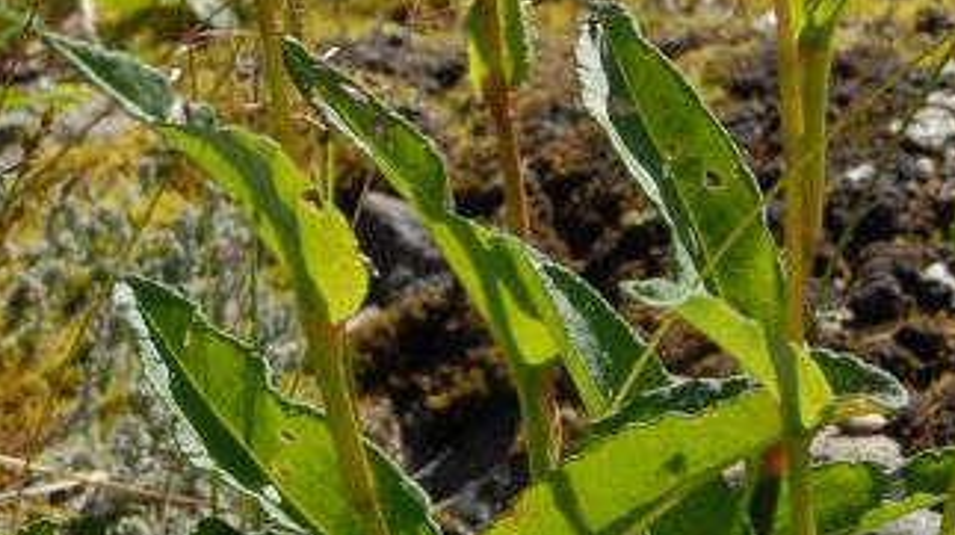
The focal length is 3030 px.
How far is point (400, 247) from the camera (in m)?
3.186
